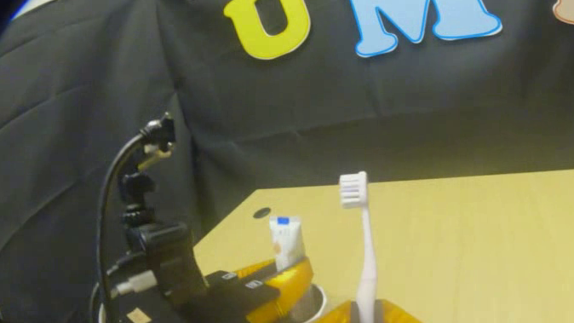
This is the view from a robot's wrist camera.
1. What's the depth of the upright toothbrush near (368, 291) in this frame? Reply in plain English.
Relative to the camera, the upright toothbrush near (368, 291) sits at a depth of 0.129 m.
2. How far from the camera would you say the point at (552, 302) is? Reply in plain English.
The z-distance from the camera to the point at (552, 302) is 0.166 m.
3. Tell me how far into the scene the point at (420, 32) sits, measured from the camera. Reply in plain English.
The picture puts the point at (420, 32) at a depth of 0.501 m.
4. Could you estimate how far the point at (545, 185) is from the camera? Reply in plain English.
The point at (545, 185) is at a depth of 0.383 m.
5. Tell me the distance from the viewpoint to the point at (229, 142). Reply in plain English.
The point at (229, 142) is at a depth of 1.008 m.
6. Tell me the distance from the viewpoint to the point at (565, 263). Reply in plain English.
Judging by eye, the point at (565, 263) is 0.201 m from the camera.
